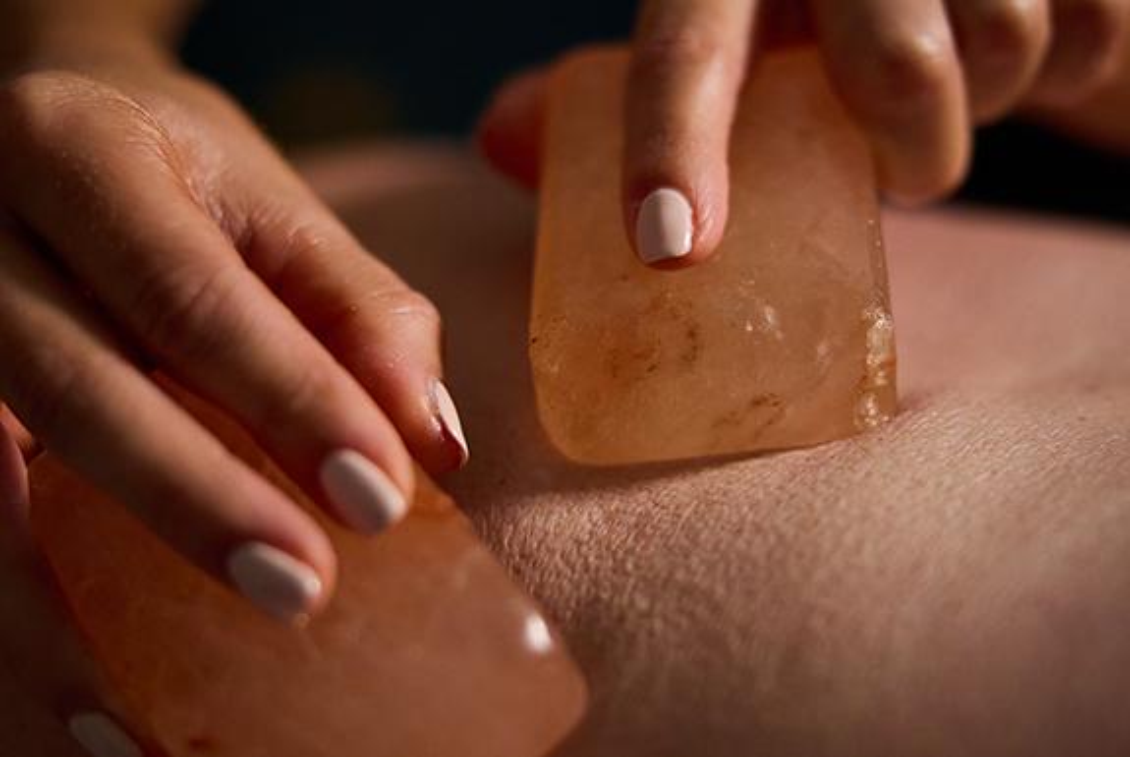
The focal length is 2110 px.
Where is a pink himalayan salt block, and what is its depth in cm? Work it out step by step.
Pixel: (724, 309)
Opposite edges: (629, 463), (814, 54)
Apparent size = sqrt((814 - 629)^2 + (463 - 54)^2) = 449 px
Physical size ≈ 7.6 cm
Depth = focal length * physical size / apparent size = 2110 * 7.6 / 449 = 35.7 cm
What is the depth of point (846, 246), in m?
0.365
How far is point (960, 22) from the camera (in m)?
0.422
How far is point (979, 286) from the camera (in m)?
0.445
